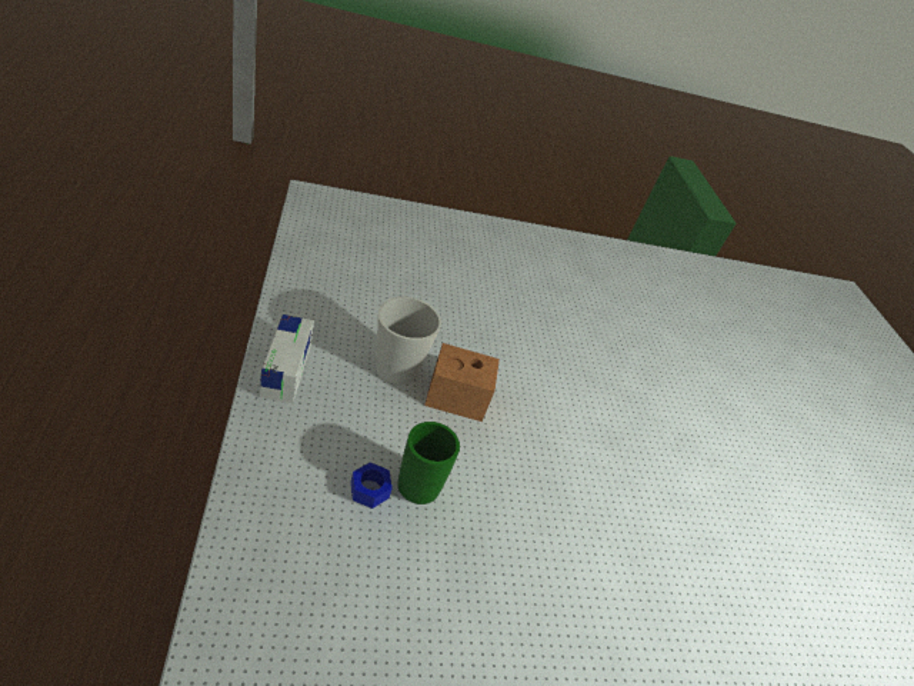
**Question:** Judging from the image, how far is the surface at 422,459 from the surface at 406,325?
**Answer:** 8.9 inches

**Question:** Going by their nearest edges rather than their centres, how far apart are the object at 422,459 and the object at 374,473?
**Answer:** 0.4 inches

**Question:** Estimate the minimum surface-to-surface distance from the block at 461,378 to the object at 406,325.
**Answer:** 0.5 inches

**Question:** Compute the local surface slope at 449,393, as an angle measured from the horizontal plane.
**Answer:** 90 deg

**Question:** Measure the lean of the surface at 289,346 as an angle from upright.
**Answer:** 90 deg

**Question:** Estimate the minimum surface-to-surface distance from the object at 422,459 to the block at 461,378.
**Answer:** 3.5 inches

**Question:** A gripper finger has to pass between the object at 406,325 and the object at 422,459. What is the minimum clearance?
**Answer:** 4.3 inches

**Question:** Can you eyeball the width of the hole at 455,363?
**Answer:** 0.8 inches

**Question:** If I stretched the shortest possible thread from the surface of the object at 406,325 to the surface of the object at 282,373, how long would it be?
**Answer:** 3.1 inches

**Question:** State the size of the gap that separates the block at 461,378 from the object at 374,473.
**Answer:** 4.8 inches

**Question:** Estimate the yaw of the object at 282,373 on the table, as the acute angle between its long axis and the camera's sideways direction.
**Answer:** 88 deg

